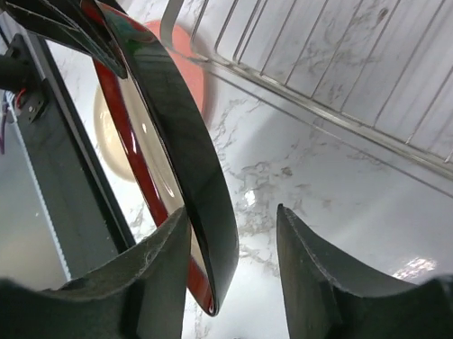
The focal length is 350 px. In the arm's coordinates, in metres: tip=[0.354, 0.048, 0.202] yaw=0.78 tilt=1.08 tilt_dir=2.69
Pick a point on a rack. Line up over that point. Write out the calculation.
Rack: at (401, 48)
Going straight down, the gripper lands at: (351, 214)
Error right in the picture: about 0.049 m
Error up in the picture: about 0.138 m
Picture right, in the arm's axes = (cos(yaw), sin(yaw)) = (cos(0.78), sin(0.78)) = (0.711, 0.703)
Picture up, in the arm's axes = (-sin(yaw), cos(yaw)) = (-0.703, 0.711)
Move = error right * picture right + error up * picture up = 0.049 * (0.711, 0.703) + 0.138 * (-0.703, 0.711) = (-0.062, 0.133) m
Goal = tip + move = (0.354, 0.048) + (-0.062, 0.133) = (0.292, 0.181) m
Distance to move = sqrt((-0.062)^2 + 0.133^2) = 0.147 m
Lined up before moving (within 0.02 m)? 0.147 >= 0.02, so no
